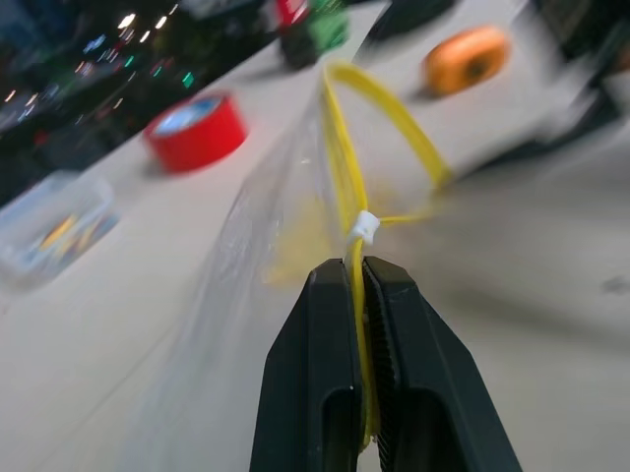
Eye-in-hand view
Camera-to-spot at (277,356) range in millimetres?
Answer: 66
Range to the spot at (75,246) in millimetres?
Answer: 348
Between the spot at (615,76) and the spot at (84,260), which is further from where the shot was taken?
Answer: spot at (84,260)
